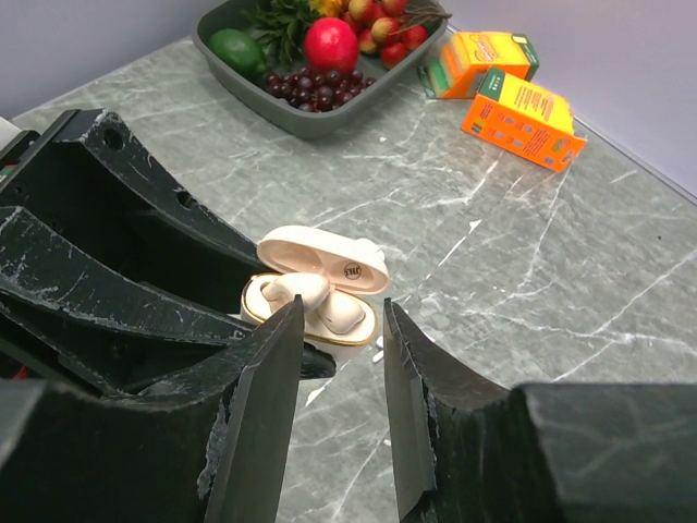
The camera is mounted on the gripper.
1. distance camera the tiny pale earbud @ (313, 288)
15.3 centimeters
2. Does the ray from the fingers go within 2 centimeters of the charging case @ (354, 267)? (Y/N)
Y
3. Would you say the tiny pale earbud @ (313, 288) is left or right of the gripper?
Left
4. Along the tool's pointing axis, how far past the tip is the charging case @ (354, 267)?
2.5 centimeters
